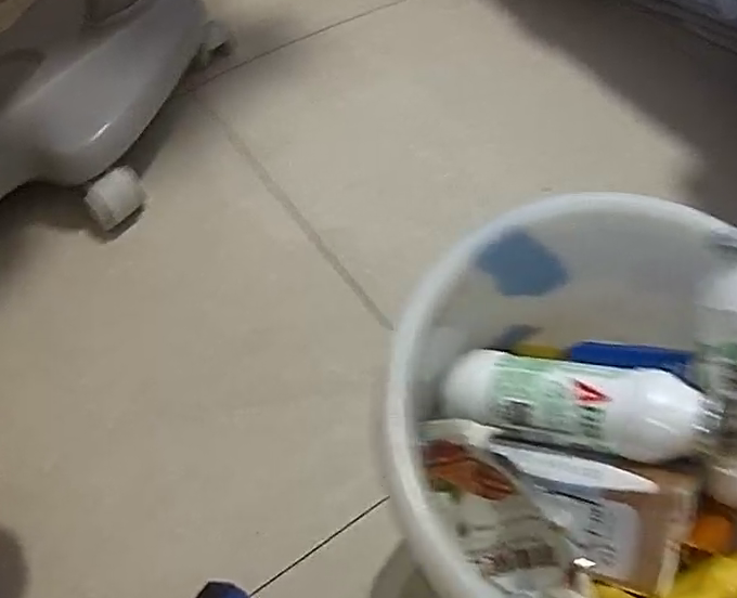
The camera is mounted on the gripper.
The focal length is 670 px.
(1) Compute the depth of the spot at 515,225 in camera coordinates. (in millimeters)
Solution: 241 mm.
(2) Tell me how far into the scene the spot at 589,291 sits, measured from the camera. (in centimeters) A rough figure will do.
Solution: 29 cm.
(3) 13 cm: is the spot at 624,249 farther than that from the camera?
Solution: Yes.
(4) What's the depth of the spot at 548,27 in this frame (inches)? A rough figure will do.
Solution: 34 in.
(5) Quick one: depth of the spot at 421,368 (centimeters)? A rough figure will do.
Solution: 22 cm.
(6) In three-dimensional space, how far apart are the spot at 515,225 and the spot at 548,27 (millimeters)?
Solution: 735 mm.
